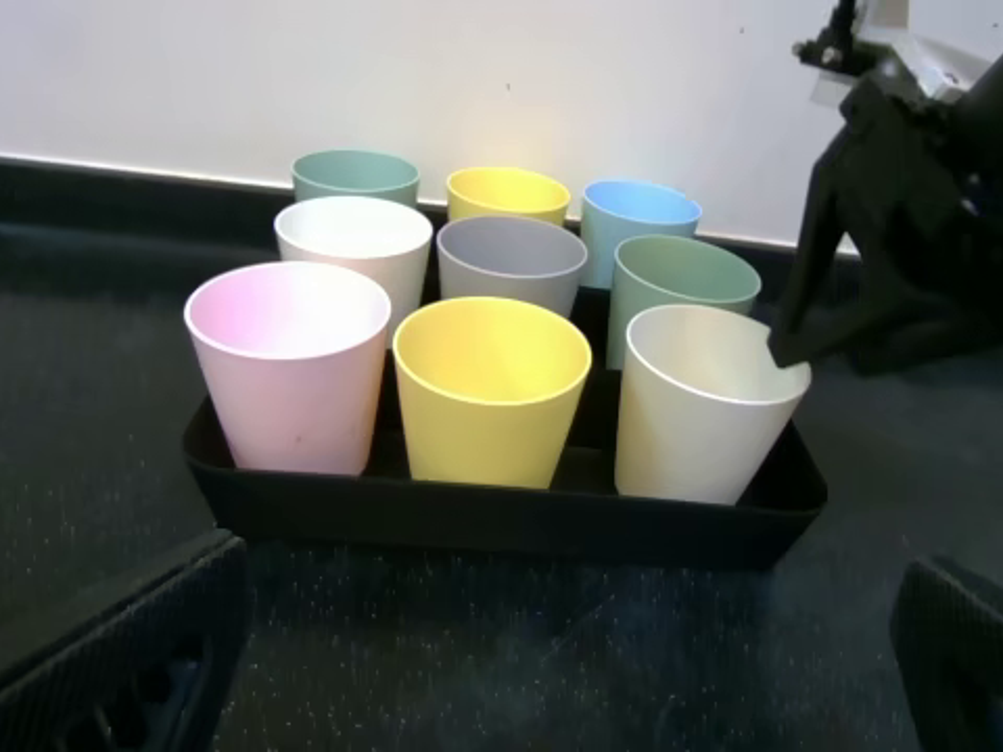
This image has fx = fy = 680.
Listing the pink cup located at (289,316) and the white cup located at (711,397) by position from left to right, someone accidentally reversed the order. Which ended up last, the pink cup located at (289,316) or the white cup located at (711,397)?
The pink cup.

Rotate the picture so its left edge becomes the top. Is the pink cup located at (289,316) now below or above the white cup located at (711,397)?
Above.

